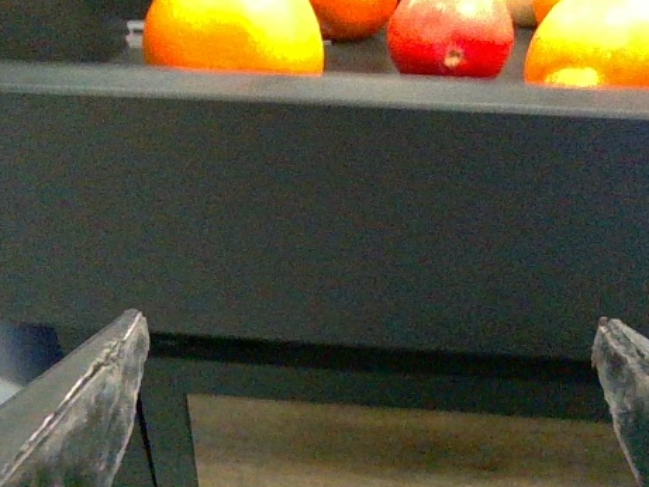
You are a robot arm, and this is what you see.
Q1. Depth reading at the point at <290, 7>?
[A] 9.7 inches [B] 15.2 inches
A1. [A] 9.7 inches

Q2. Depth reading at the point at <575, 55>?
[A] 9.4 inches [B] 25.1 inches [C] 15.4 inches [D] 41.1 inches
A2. [A] 9.4 inches

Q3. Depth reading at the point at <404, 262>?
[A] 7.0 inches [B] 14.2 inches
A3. [A] 7.0 inches

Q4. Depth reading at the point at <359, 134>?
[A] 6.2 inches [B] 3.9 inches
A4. [A] 6.2 inches

